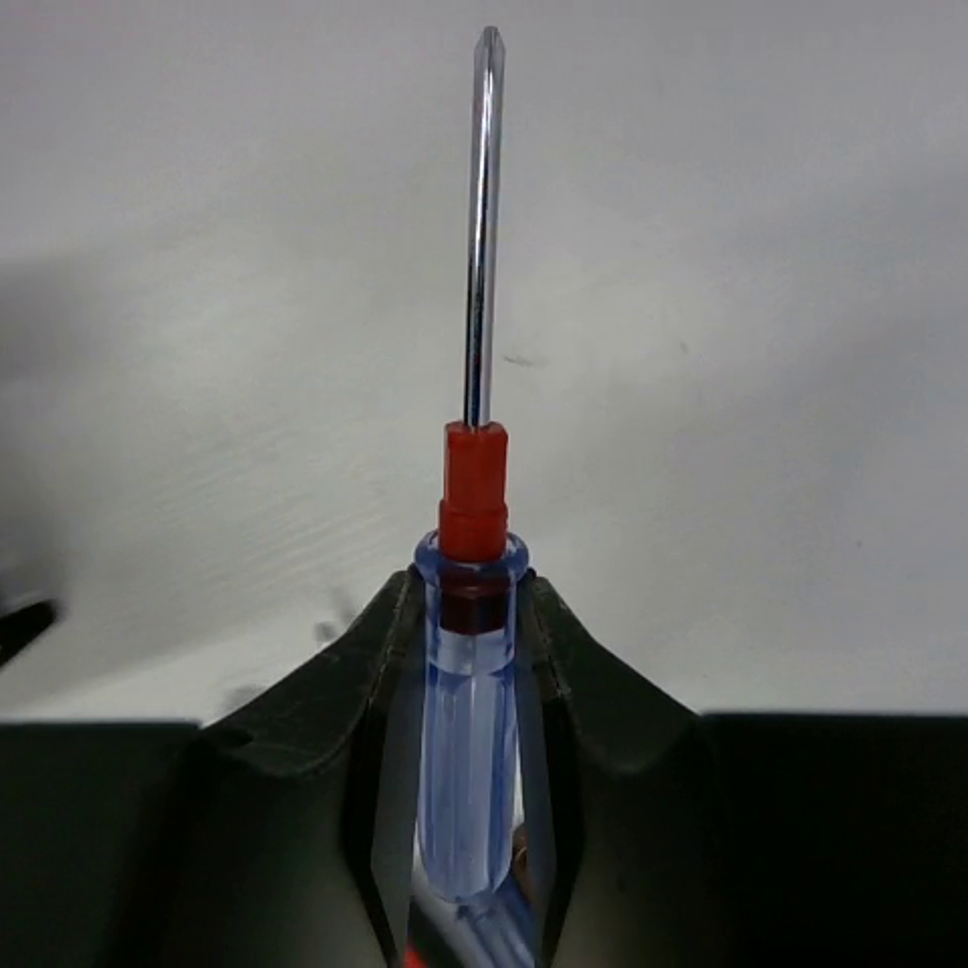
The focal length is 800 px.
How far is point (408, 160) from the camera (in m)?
0.217
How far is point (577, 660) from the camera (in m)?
0.097
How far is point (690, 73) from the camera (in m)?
0.212
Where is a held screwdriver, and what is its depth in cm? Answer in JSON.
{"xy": [474, 505], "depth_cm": 14.1}
